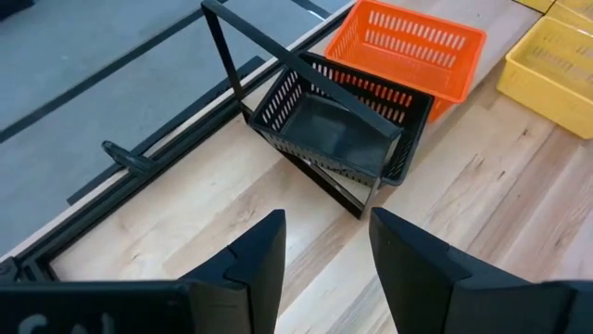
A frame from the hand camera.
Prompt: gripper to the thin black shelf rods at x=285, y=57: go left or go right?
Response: Left, no doubt.

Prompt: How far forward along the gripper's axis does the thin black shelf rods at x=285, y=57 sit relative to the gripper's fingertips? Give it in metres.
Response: About 0.135 metres, forward only.

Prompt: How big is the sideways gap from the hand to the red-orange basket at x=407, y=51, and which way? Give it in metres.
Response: 0.130 metres right or so.

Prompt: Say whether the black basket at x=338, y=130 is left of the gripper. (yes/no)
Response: No

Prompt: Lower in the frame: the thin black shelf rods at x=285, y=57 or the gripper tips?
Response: The gripper tips are lower in the frame.

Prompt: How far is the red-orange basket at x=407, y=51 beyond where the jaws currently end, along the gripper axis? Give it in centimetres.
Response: 32.6 centimetres.

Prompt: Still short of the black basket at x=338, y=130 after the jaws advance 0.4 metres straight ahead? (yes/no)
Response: No

